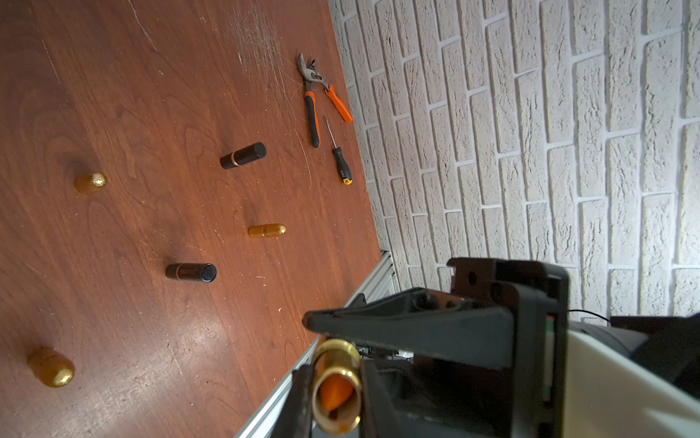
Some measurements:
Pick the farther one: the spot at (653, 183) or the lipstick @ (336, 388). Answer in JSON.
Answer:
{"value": "spot at (653, 183)"}
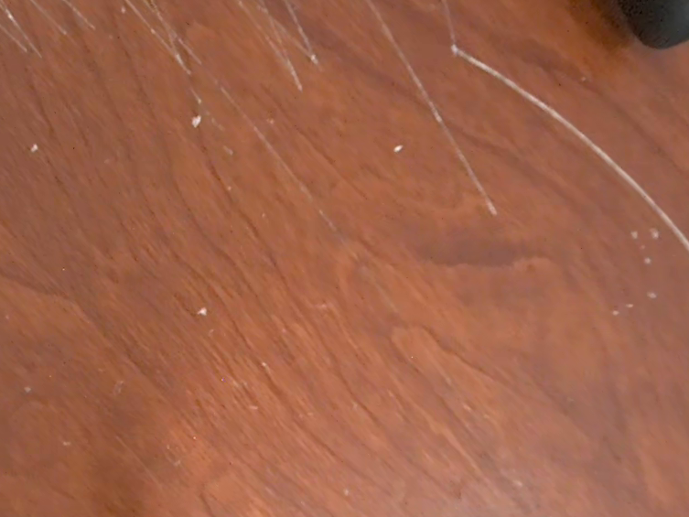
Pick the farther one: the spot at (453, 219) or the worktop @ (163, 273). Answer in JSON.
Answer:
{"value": "spot at (453, 219)"}
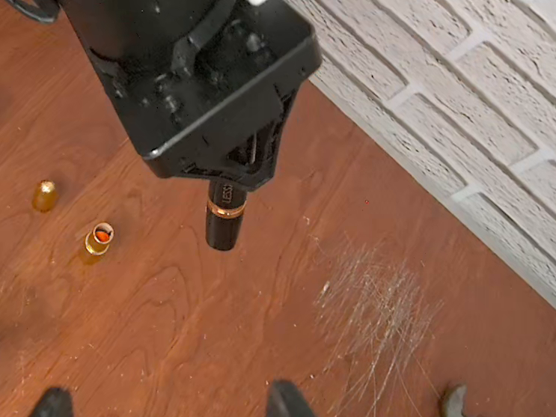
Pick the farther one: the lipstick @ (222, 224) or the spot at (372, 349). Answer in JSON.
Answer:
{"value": "spot at (372, 349)"}
